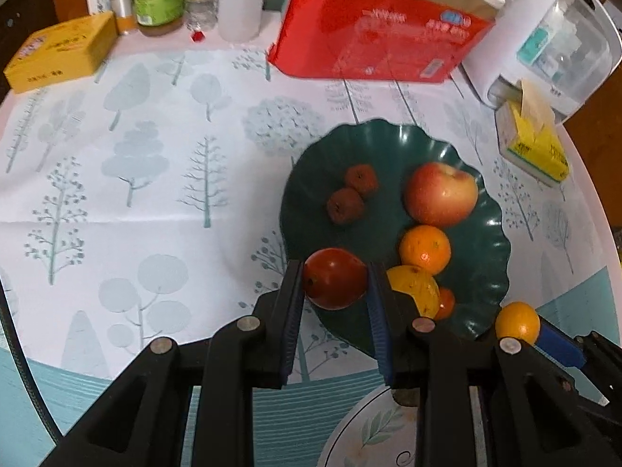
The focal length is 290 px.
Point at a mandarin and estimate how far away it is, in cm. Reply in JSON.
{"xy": [425, 248], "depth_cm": 22.5}
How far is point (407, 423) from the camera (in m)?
0.19
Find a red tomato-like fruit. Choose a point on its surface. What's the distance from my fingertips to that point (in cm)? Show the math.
Where the fingertips would meet: pixel (329, 272), depth ≈ 13.1 cm
Red tomato-like fruit: pixel (335, 283), depth ≈ 11.1 cm
Forward = object depth - fingertip depth = 11.1 - 13.1 = -2.0 cm
Right of the fingertips ≈ 0.2 cm
Down from the fingertips ≈ -0.1 cm
Straight-line distance = sqrt(forward^2 + right^2 + down^2) = sqrt((-2.0)^2 + 0.2^2 + (-0.1)^2) = 2.0 cm
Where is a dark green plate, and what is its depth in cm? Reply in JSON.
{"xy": [488, 254], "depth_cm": 27.3}
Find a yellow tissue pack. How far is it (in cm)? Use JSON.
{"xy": [533, 144], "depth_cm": 34.6}
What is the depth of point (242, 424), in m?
0.05
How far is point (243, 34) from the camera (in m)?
0.34
